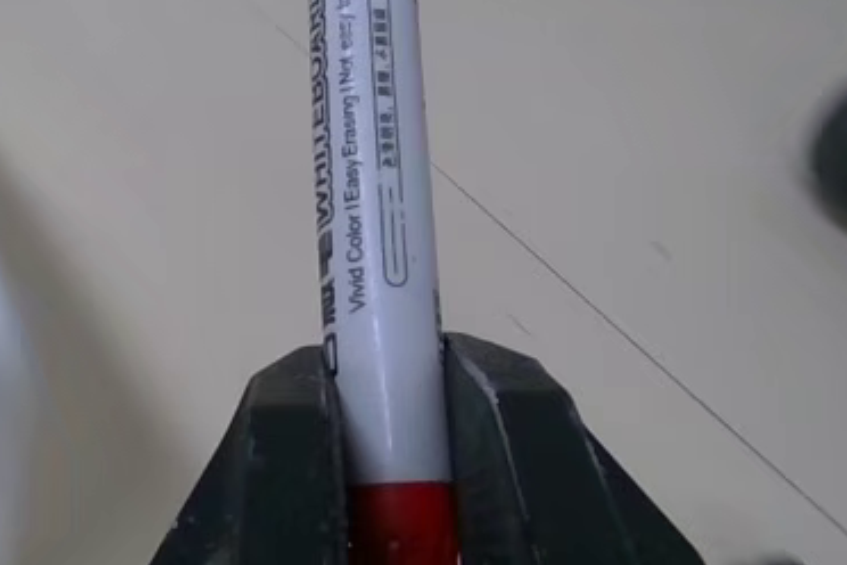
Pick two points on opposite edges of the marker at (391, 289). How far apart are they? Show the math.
Actual span ≈ 1.2 cm
Edge pixels: (322, 295), (435, 286)
Span in the image = √((435 − 322)² + (295 − 286)²) = 113 px
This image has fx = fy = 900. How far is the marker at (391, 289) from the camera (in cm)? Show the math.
Depth = focal length × actual span ÷ span in the image = 900 × 1.2 ÷ 113 = 9.6 cm
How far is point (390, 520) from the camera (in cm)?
8.4
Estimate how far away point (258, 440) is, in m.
0.07
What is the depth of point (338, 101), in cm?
10.1
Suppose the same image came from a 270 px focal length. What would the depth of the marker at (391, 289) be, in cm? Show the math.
Depth = focal length × actual span ÷ span in the image = 270 × 1.2 ÷ 113 = 2.9 cm
